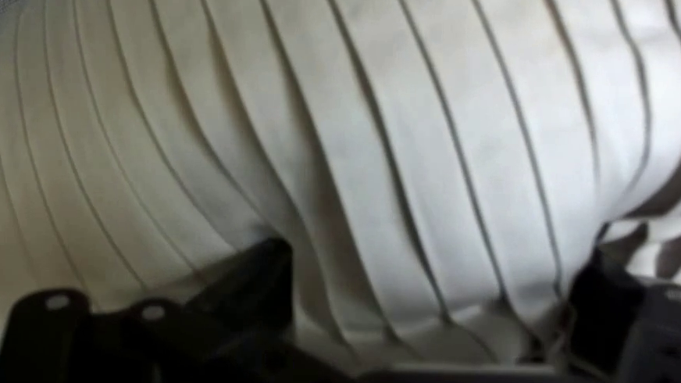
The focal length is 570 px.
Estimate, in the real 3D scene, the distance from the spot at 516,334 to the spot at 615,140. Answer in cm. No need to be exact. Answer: Straight line: 5 cm.
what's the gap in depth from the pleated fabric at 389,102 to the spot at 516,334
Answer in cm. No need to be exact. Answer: 2 cm behind.
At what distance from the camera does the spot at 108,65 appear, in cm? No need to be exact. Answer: About 14 cm.
